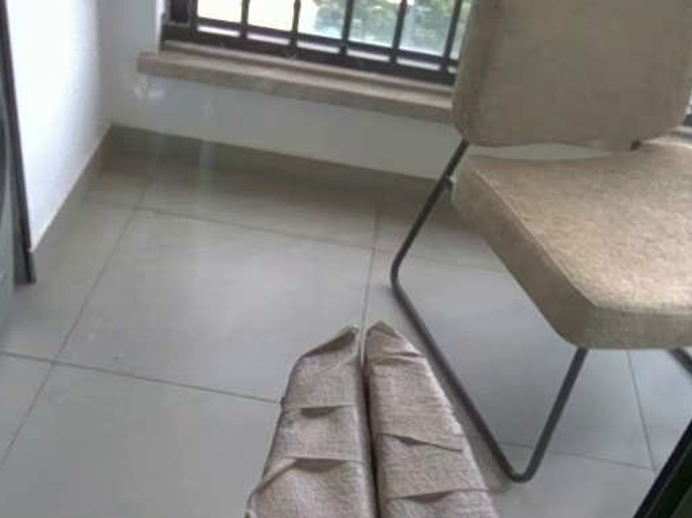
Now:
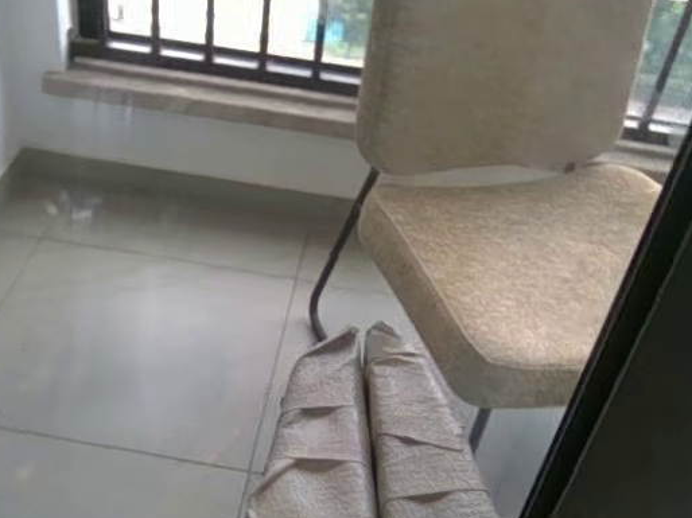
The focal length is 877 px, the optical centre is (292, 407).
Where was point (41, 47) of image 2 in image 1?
[136, 30]
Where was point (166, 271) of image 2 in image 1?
[255, 239]
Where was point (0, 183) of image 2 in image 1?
[95, 156]
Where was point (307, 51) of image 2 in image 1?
[386, 39]
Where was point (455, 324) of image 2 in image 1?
[561, 273]
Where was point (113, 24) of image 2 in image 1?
[203, 10]
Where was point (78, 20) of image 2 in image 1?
[170, 6]
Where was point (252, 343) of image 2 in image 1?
[341, 304]
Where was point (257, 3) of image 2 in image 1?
out of view
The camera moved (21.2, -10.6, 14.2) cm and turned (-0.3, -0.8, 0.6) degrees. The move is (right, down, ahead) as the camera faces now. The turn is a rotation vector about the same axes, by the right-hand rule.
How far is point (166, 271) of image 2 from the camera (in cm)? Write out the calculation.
In image 1: (255, 239)
Lens distortion: small
With the camera's turn undone = (255, 239) rotated by (0.3, 0.8, -0.6) degrees = (265, 235)
Shift in x = 265 - 166 = 99 px
Pixels from centre = 265 - 292 = -27 px
Depth = (focal length * move right - pixels from centre * move ahead) / shift = (877 * 21.2 - (-27) * 14.2) / 99 = (18592.4 - (-383.4)) / 99 = 18975.8 / 99 = 191.7 cm
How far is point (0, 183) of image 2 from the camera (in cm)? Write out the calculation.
In image 1: (95, 156)
Lens distortion: small
With the camera's turn undone = (95, 156) rotated by (0.3, 0.8, -0.6) degrees = (105, 154)
Shift in x = 105 - 0 = 105 px
Pixels from centre = 105 - 292 = -187 px
Depth = (focal length * move right - pixels from centre * move ahead) / shift = (877 * 21.2 - (-187) * 14.2) / 105 = (18592.4 - (-2655.4)) / 105 = 21247.8 / 105 = 202.4 cm
